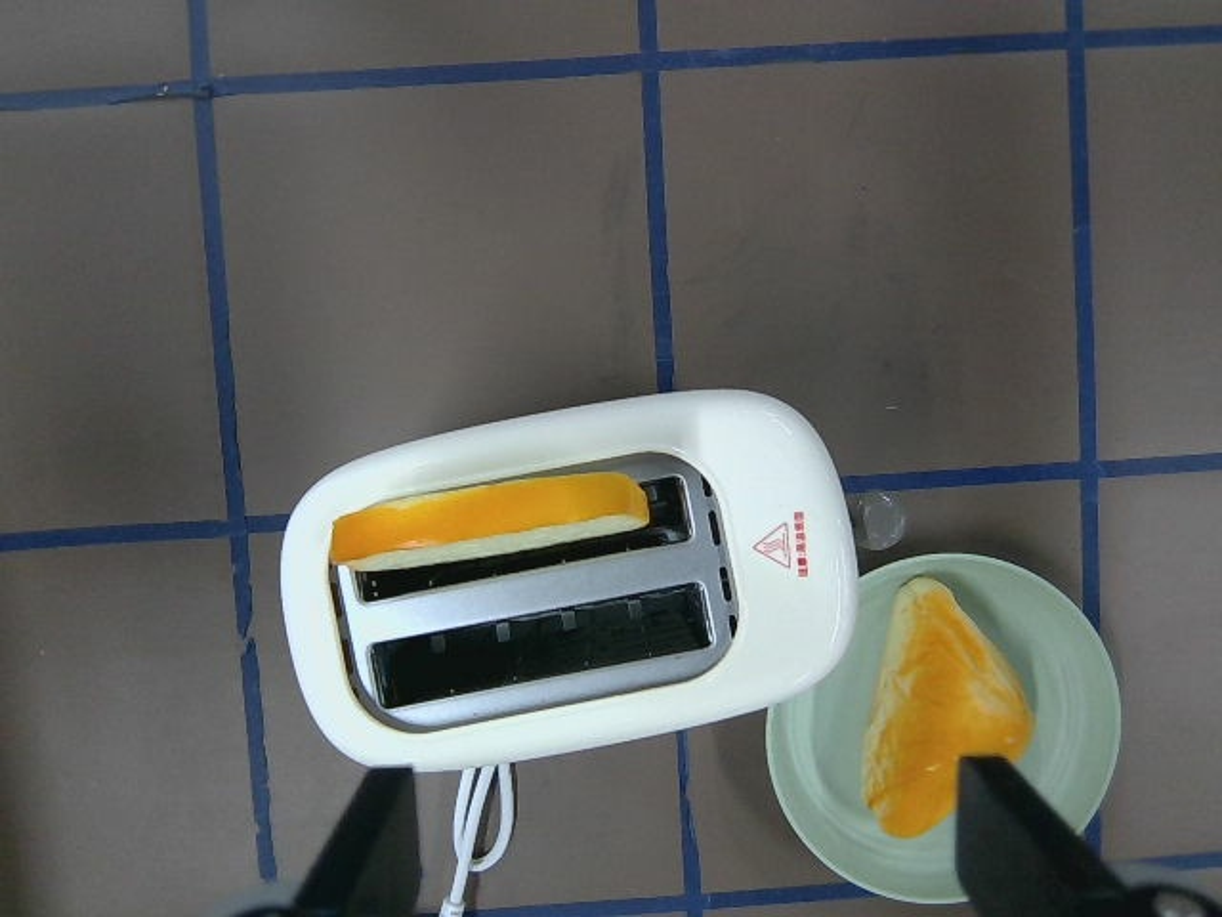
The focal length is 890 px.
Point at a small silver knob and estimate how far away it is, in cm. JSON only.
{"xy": [879, 512], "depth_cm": 36.2}
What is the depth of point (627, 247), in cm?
49.1
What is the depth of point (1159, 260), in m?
0.50
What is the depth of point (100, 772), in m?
0.51
